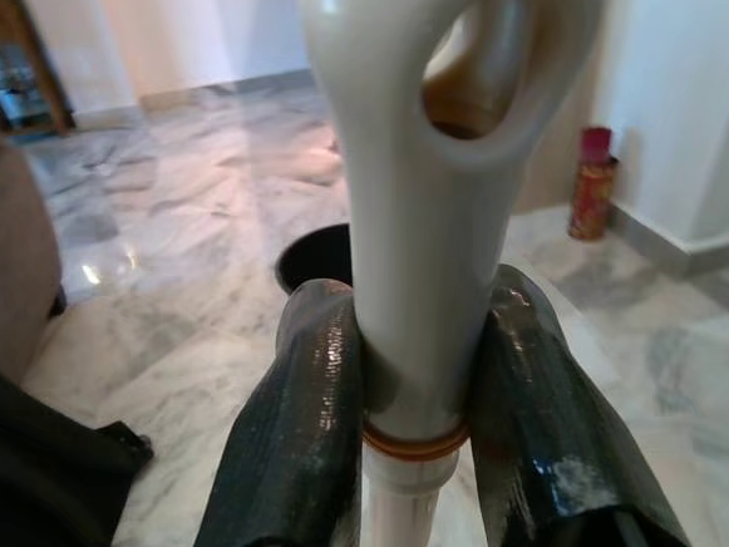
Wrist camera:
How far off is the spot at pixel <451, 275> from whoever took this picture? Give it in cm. 6.7 centimeters.
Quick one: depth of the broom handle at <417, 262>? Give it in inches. 2.6 inches.
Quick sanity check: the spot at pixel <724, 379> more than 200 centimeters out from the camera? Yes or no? No.
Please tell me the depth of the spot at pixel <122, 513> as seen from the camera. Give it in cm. 91.9 centimeters.
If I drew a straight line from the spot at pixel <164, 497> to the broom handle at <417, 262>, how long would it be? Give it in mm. 1027 millimeters.
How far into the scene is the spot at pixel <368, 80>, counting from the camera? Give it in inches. 3.1 inches.
